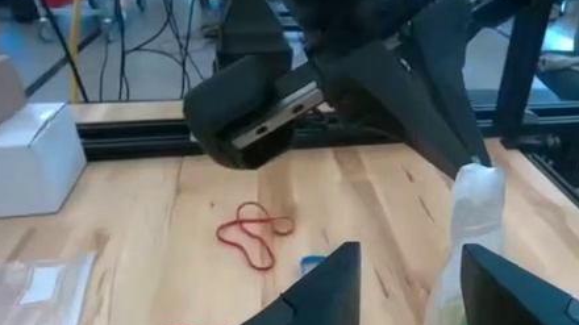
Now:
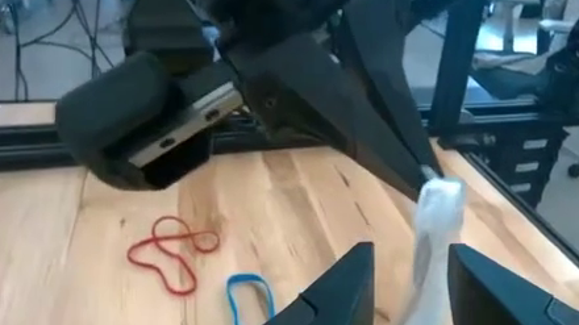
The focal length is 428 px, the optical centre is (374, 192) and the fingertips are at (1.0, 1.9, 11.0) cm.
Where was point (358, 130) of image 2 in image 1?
[419, 125]
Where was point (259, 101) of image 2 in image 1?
[337, 98]
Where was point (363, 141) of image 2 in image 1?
[424, 134]
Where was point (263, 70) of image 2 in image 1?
[342, 71]
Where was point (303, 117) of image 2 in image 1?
[373, 111]
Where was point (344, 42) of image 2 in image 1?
[412, 49]
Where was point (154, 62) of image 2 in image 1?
[257, 63]
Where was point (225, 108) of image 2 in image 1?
[309, 103]
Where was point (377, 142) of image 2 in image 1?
[435, 136]
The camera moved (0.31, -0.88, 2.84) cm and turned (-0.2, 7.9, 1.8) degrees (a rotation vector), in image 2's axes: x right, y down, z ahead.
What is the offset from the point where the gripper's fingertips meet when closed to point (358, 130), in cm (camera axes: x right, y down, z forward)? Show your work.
Same point in image 1: (419, 125)
Lens distortion: small
Without the rotation = (419, 125) rotated by (0.2, -7.9, -1.8) degrees = (358, 123)
Disparity in y = 123 − 130 = -7 px, too small to triangulate
Depth ≈ 15.3 cm
Right of the camera = (x − centre x) × depth ÷ focal length = (358 − 374) × 15.3 ÷ 428 = -0.6 cm
Down from the camera = (y − centre y) × depth ÷ focal length = (130 − 192) × 15.3 ÷ 428 = -2.2 cm
From the fingertips = (right, down, depth) − fingertips = (-0.6, -2.2, 15.3) − (1.0, 1.9, 11.0) = (-1.6, -4.1, 4.3) cm
Would closing now pinch that exact spot? no
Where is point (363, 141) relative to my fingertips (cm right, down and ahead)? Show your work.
Same point in image 1: (424, 134)
Lens distortion: small
Without the rotation = (424, 134) rotated by (0.2, -7.9, -1.8) degrees = (363, 132)
Disparity in y = 132 − 141 = -9 px, too small to triangulate
Depth ≈ 15.2 cm
Right of the camera = (x − centre x) × depth ÷ focal length = (363 − 374) × 15.2 ÷ 428 = -0.4 cm
Down from the camera = (y − centre y) × depth ÷ focal length = (141 − 192) × 15.2 ÷ 428 = -1.8 cm
From the fingertips = (right, down, depth) − fingertips = (-0.4, -1.8, 15.2) − (1.0, 1.9, 11.0) = (-1.4, -3.7, 4.2) cm
Would closing now pinch that exact spot? no
